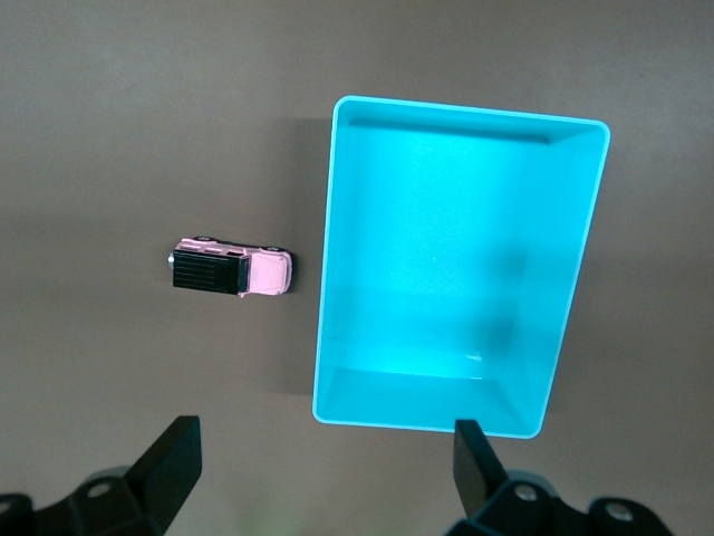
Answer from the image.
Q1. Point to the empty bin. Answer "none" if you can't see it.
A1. (346, 279)

